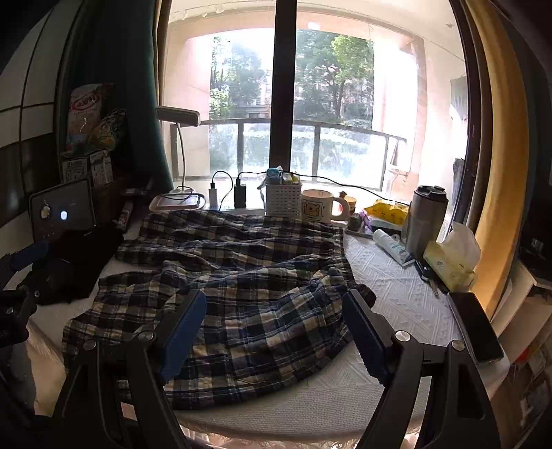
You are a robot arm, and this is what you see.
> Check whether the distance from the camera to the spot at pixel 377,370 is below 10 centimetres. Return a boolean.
True
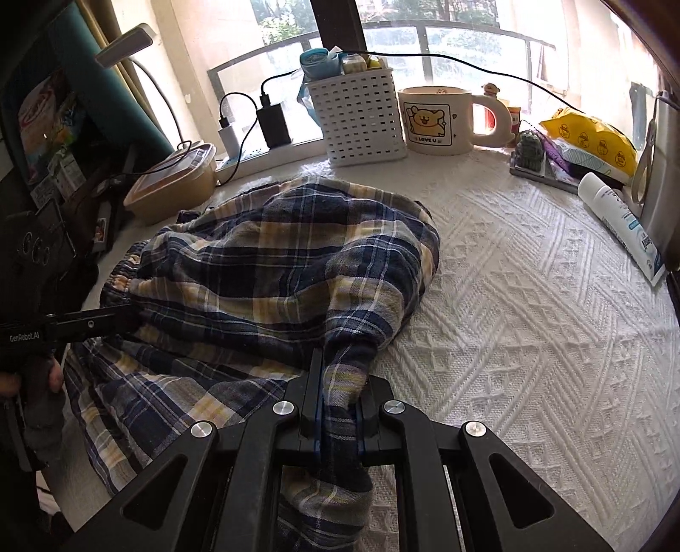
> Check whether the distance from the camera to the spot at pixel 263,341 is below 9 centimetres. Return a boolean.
False
